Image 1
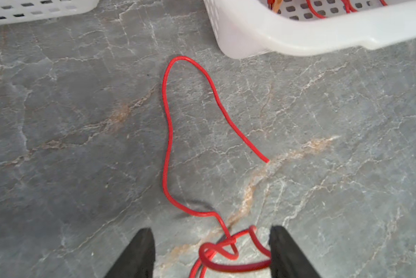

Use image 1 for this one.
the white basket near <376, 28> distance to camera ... 0.104m.
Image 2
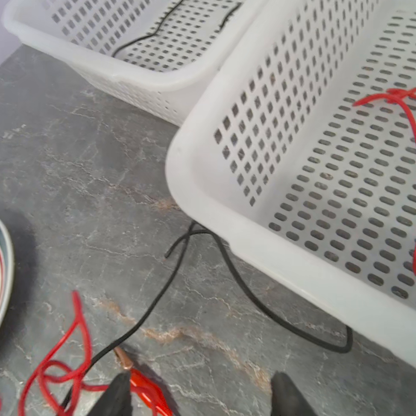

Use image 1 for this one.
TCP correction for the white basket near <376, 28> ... 0.076m to the right / 0.070m up.
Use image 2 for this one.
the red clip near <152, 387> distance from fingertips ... 0.143m.
